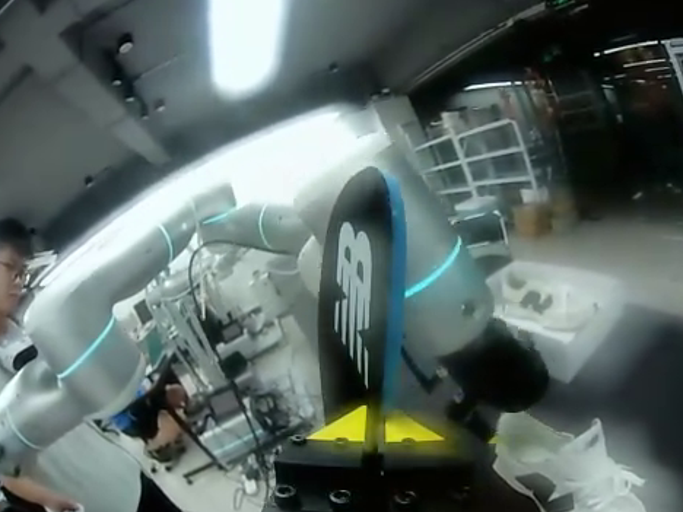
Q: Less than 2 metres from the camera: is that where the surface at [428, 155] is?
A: no
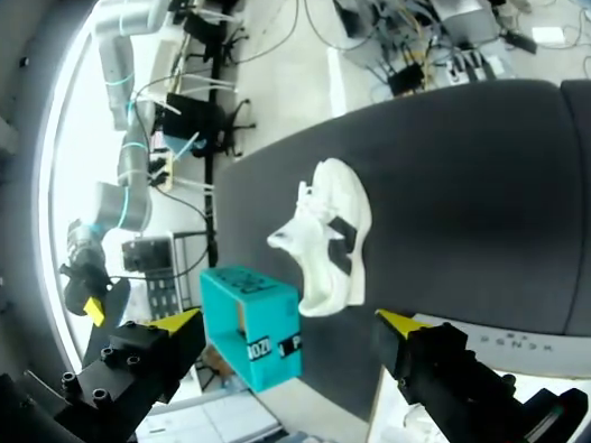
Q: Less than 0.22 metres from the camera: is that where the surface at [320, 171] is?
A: no
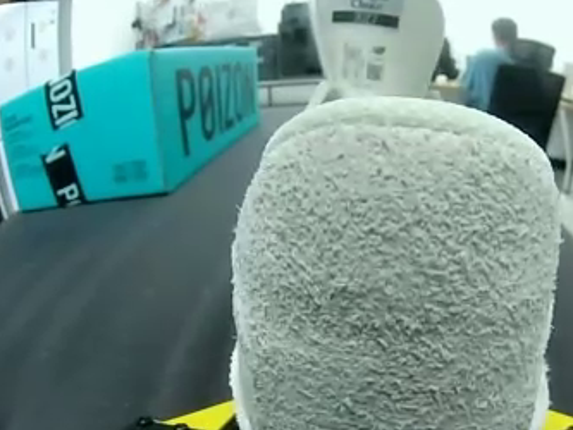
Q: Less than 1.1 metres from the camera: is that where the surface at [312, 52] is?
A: no
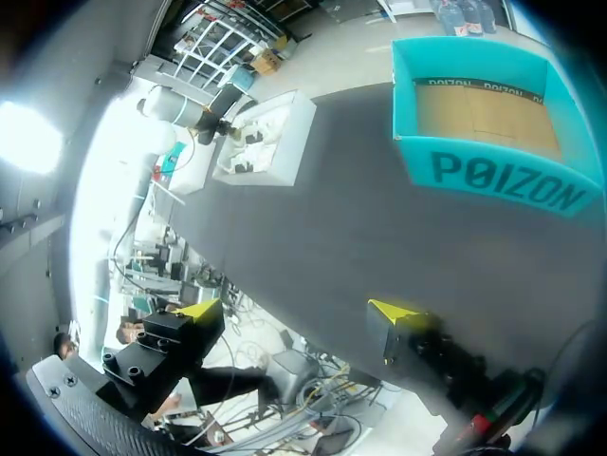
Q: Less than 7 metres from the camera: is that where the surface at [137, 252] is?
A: yes
